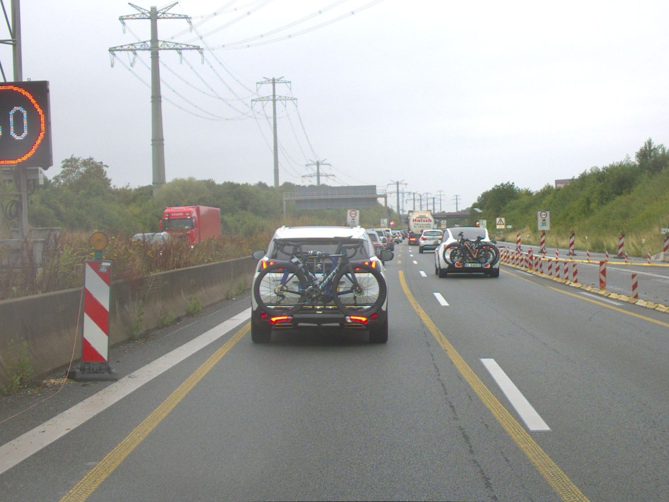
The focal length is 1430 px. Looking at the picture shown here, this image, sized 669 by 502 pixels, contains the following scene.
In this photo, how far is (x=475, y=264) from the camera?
4303 cm

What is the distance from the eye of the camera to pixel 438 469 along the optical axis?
30.3 ft

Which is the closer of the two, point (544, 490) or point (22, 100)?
point (544, 490)

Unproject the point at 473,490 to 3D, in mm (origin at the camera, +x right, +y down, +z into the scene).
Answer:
(812, 1387, 8371)

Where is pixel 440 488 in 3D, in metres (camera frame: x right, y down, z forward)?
(0.64, 1.41, 8.56)

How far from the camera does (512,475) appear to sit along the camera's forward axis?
896cm

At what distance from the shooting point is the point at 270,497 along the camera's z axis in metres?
8.30

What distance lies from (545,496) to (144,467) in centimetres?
263

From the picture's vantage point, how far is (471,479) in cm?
876

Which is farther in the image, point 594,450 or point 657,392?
point 657,392

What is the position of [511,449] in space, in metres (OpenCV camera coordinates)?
(1.24, 1.38, 10.07)

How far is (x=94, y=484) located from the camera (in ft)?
28.2

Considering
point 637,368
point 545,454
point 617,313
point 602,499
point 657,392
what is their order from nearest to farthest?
point 602,499 → point 545,454 → point 657,392 → point 637,368 → point 617,313

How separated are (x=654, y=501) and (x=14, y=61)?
13000mm

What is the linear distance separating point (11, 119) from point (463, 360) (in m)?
6.71

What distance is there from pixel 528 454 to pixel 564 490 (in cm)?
137

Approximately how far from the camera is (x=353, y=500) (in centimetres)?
811

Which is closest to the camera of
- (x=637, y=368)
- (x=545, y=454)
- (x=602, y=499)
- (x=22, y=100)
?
(x=602, y=499)

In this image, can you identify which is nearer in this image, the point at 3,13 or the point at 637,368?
the point at 637,368

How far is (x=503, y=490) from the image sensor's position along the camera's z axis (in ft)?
27.7

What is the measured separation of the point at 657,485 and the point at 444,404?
4246 millimetres

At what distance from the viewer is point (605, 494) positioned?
831 centimetres

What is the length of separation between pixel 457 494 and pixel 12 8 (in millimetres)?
12456
